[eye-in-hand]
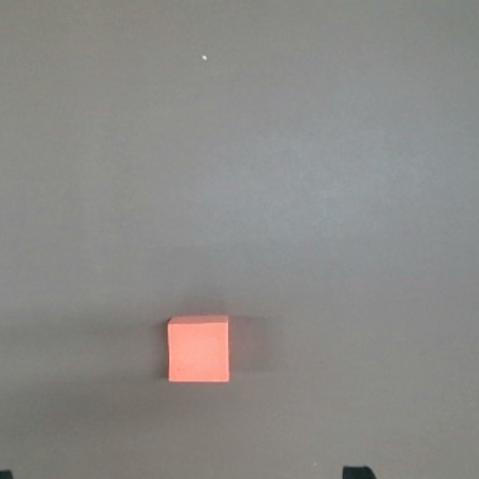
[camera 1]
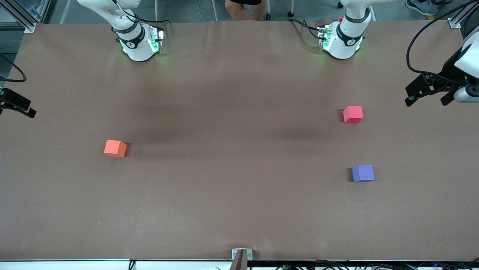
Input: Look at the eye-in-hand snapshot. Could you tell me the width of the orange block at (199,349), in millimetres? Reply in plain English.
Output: My estimate is 61 millimetres.
